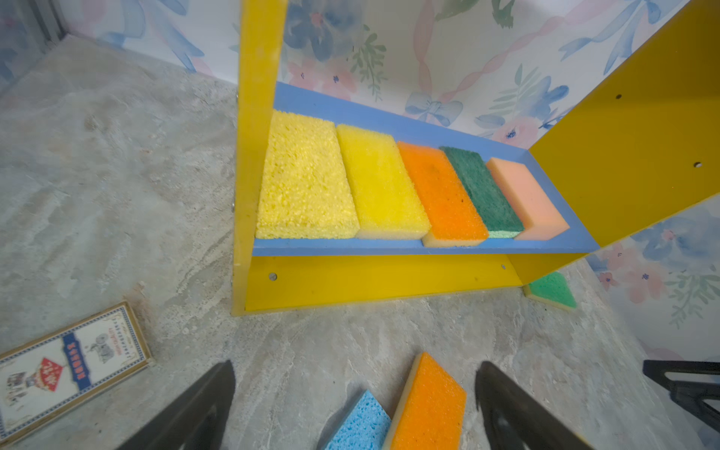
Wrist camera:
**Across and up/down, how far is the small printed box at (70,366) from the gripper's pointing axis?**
Left: 221 mm; down: 89 mm.

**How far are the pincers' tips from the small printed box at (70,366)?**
Roughly 249 mm.

